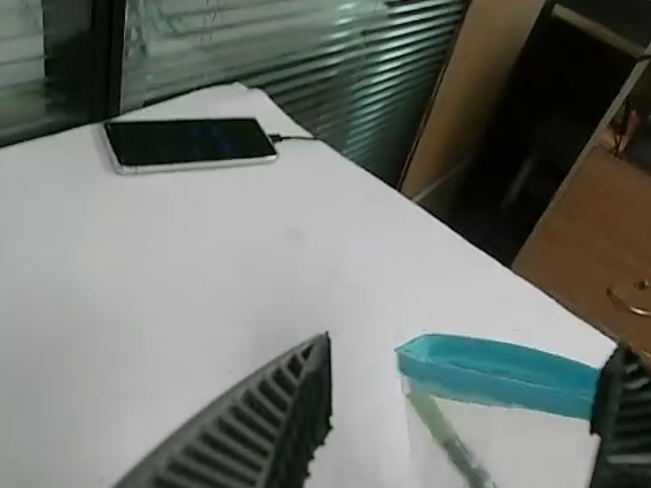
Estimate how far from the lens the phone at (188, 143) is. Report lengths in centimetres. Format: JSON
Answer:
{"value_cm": 65.1}
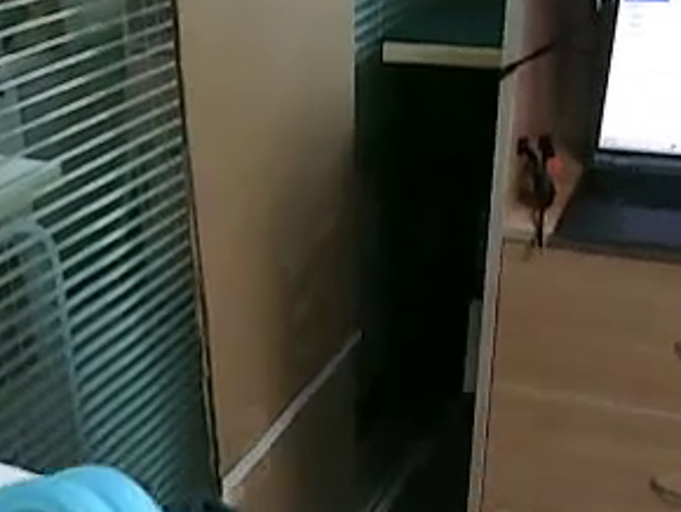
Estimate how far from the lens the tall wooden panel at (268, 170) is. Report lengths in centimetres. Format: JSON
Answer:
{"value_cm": 134.6}
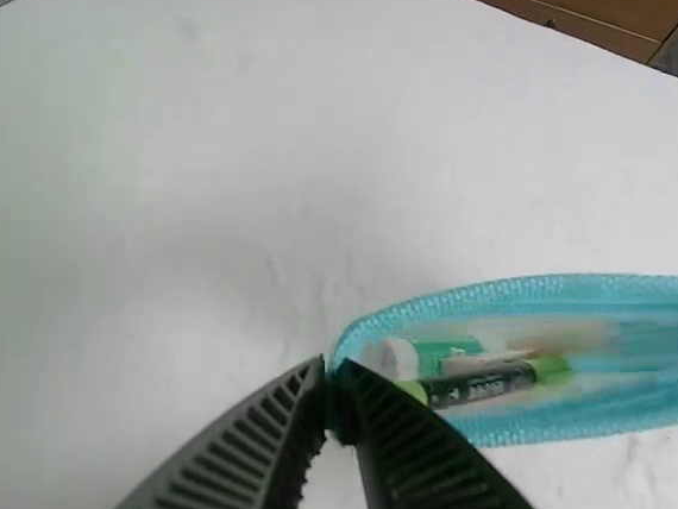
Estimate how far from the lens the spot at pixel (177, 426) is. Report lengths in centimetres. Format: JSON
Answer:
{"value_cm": 30.9}
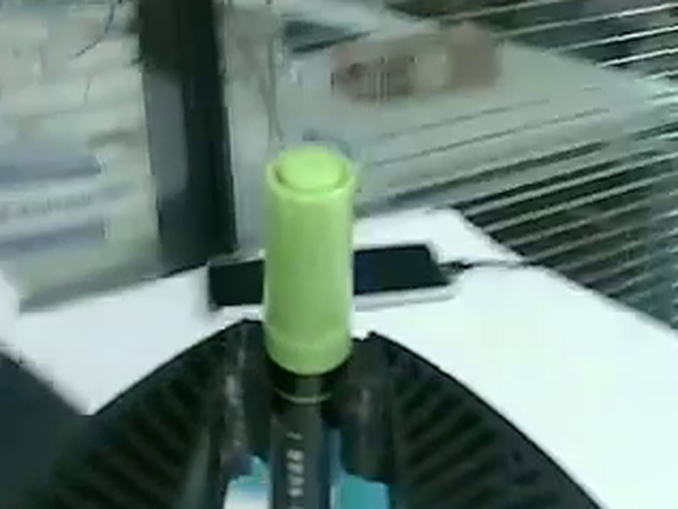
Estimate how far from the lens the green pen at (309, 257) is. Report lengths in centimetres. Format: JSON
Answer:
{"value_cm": 12.0}
